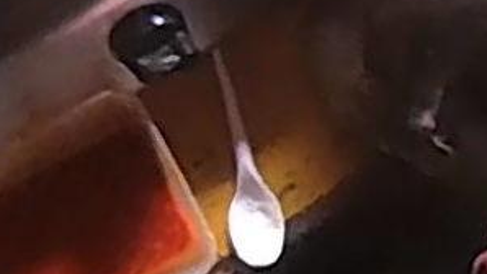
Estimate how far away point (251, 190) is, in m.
0.665
